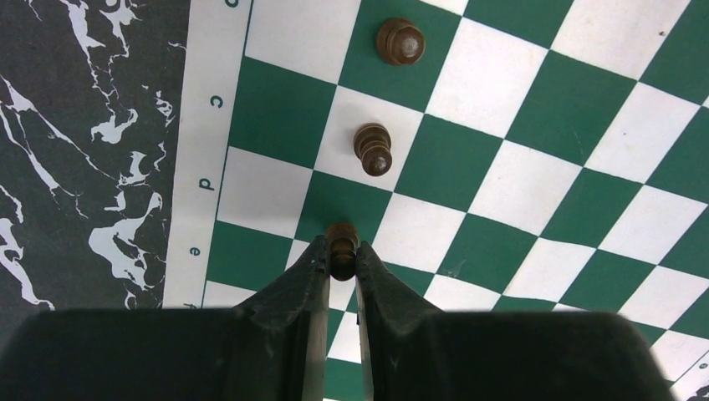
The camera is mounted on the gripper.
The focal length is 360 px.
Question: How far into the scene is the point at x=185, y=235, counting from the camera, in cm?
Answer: The camera is 17.0 centimetres from the point at x=185, y=235.

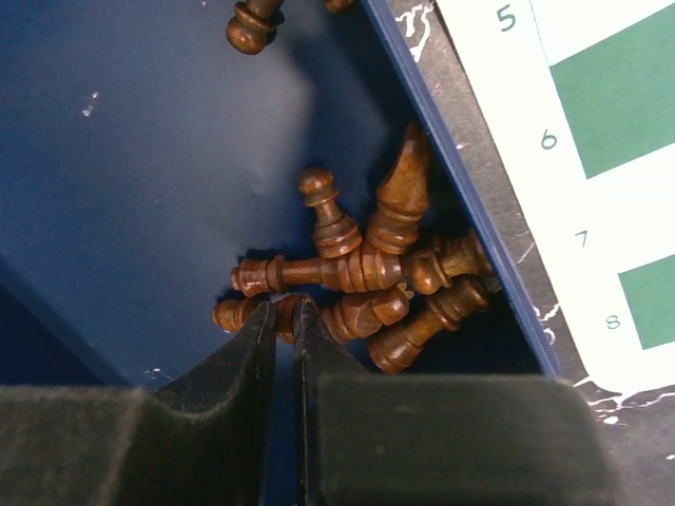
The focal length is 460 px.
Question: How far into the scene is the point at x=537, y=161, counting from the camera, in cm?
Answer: The camera is 14.1 centimetres from the point at x=537, y=161.

